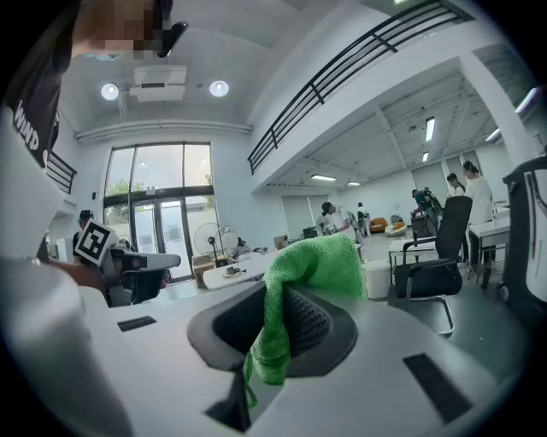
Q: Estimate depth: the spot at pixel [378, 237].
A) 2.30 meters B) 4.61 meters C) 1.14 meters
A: B)
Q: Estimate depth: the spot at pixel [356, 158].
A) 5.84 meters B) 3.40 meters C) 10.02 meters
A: B)
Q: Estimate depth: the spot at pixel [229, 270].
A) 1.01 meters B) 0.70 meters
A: A)
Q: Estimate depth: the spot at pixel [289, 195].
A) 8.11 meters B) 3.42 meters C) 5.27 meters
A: C)
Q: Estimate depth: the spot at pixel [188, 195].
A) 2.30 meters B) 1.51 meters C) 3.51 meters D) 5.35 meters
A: C)
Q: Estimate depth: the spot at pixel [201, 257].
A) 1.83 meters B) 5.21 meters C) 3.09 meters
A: C)
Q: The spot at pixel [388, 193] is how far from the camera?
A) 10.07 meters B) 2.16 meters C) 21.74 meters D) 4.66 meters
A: D)
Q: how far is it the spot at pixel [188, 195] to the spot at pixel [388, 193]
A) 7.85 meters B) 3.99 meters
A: A)
